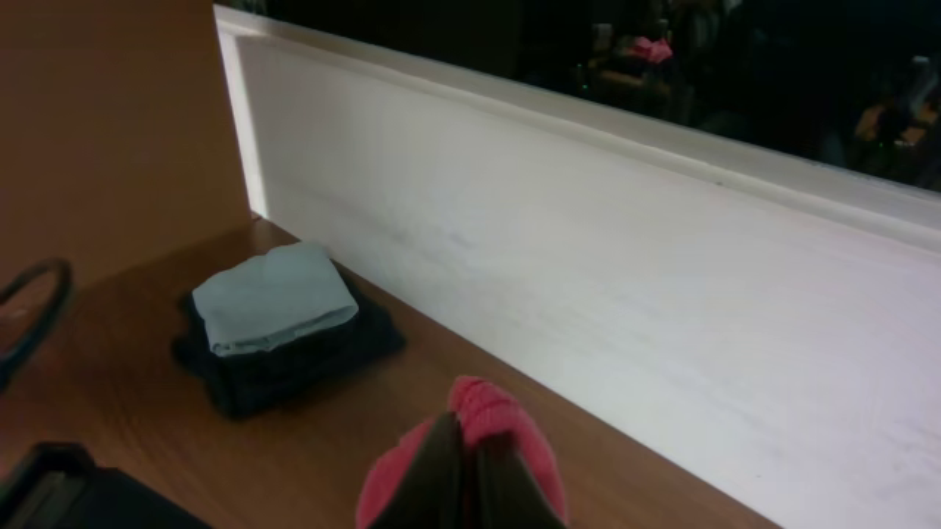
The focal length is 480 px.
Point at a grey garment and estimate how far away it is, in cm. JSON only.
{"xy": [280, 299], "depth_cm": 69.6}
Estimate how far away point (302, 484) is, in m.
0.54
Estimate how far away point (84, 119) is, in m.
0.71
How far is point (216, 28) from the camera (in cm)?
81.1
